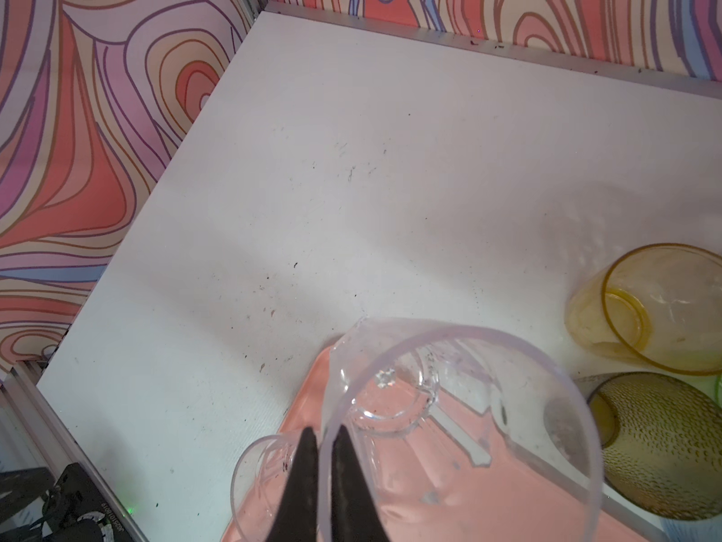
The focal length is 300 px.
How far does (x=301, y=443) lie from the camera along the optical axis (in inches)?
3.09

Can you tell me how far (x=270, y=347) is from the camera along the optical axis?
36.9cm

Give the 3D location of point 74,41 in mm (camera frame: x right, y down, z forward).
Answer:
(-384, -288, 359)

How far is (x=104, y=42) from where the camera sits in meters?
0.387

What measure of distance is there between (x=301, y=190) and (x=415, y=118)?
0.579 feet

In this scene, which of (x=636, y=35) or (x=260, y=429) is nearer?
(x=260, y=429)

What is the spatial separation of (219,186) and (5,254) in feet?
1.033

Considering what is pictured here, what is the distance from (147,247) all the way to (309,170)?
0.925ft

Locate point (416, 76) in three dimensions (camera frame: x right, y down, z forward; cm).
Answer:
(7.3, -25.0, 43.0)

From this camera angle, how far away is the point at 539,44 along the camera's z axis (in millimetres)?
423

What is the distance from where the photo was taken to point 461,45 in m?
0.441

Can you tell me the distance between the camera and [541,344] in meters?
0.324

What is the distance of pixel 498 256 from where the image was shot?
1.154ft

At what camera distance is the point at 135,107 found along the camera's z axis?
452mm

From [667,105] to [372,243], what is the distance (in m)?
0.334

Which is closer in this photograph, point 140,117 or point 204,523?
point 204,523

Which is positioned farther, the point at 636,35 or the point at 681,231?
the point at 636,35

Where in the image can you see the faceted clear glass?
(467, 399)
